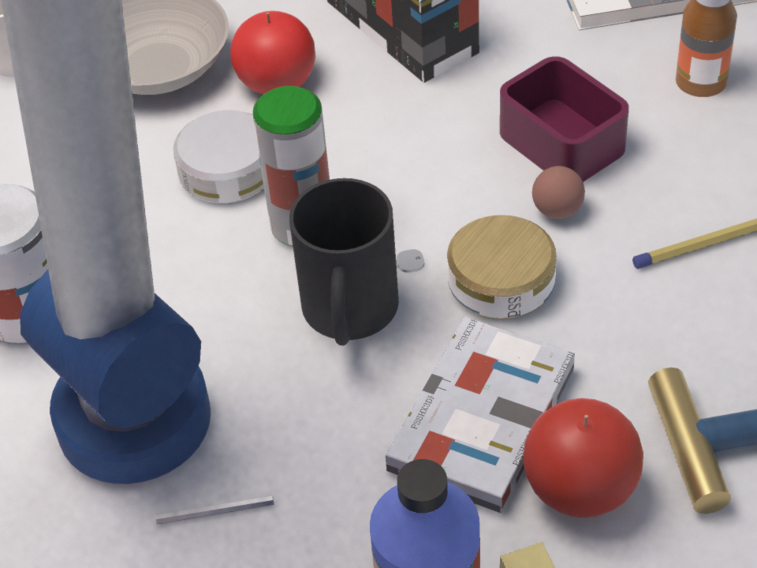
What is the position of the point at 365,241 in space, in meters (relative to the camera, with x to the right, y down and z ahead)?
(-0.010, -0.034, 1.224)

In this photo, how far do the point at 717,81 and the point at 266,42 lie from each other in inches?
15.45

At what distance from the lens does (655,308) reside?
1.208 meters

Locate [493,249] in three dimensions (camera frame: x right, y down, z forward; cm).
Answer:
(8.9, -2.7, 121.0)

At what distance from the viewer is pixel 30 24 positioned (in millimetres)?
862

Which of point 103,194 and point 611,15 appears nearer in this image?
point 103,194

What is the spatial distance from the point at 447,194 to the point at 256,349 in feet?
0.723

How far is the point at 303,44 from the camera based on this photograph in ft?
4.444

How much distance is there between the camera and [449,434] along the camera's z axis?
1.114m

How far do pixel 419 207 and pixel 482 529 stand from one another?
31.5cm

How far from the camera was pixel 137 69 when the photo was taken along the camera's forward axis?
4.665 feet

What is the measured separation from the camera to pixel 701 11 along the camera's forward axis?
4.277ft

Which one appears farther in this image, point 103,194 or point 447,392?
point 447,392

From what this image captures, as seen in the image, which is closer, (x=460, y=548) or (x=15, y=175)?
(x=460, y=548)

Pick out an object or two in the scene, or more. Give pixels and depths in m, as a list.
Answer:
- mug (348, 274): 1.147 m

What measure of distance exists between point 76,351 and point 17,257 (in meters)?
0.135

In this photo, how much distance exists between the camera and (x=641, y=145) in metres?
1.327

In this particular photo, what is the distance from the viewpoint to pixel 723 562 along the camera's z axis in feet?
3.472
